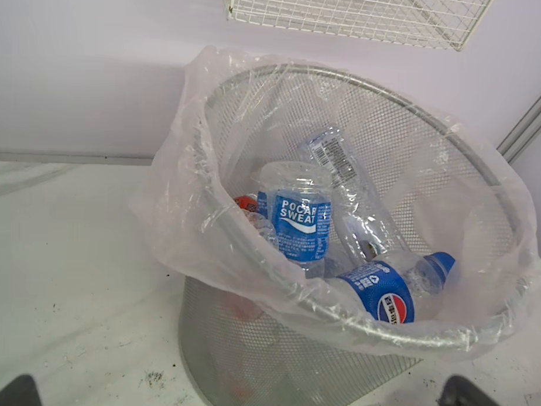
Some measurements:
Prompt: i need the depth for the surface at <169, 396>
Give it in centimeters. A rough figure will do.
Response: 43 centimeters or so.

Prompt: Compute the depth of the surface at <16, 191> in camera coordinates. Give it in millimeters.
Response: Depth: 526 millimeters.

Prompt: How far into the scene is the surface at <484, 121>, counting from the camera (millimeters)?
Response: 808 millimeters from the camera.

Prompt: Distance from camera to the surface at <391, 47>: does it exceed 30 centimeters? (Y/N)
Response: Y

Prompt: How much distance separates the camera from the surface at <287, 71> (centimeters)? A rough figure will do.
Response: The depth is 36 centimeters.

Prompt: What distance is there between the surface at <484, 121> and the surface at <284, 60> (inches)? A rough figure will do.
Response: Around 24 inches.

